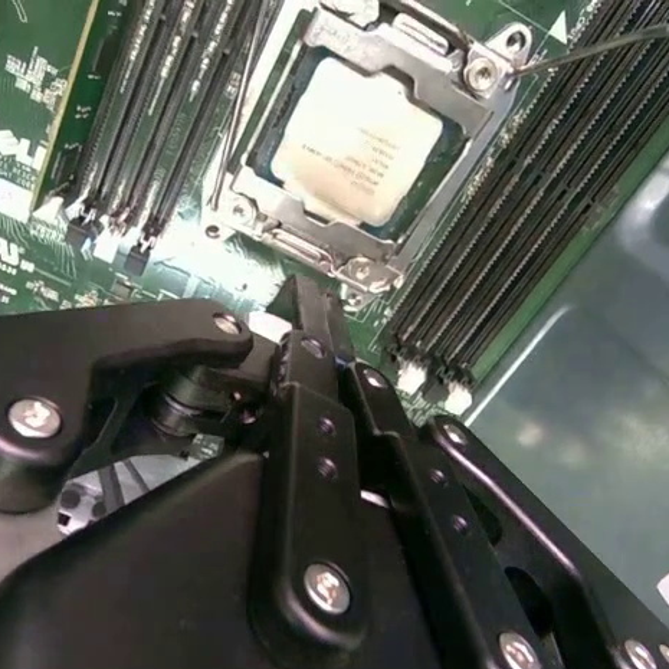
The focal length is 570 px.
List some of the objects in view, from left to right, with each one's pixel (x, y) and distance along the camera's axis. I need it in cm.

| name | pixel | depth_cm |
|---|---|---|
| black RAM slot | [123, 82] | 17.4 |
| black RAM slot | [130, 206] | 19.2 |
| black RAM slot | [164, 206] | 19.4 |
| black RAM slot | [164, 33] | 16.8 |
| black RAM slot | [170, 82] | 17.5 |
| black RAM slot | [560, 167] | 18.5 |
| black RAM slot | [609, 20] | 16.5 |

